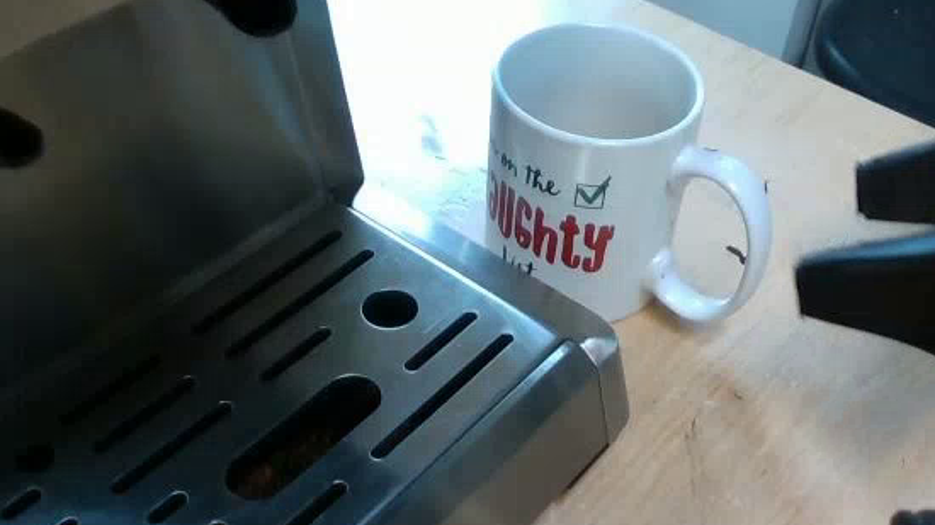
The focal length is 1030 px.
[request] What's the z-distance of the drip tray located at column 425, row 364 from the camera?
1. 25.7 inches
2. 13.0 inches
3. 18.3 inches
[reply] 2
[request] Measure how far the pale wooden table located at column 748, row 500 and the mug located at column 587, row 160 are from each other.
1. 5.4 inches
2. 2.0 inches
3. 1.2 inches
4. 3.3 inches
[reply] 1
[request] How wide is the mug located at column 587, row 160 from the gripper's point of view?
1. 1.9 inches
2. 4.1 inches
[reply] 2
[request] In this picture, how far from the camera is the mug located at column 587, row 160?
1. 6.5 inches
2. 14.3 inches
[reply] 2
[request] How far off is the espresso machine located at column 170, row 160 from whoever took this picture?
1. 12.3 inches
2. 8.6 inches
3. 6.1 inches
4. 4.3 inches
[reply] 1
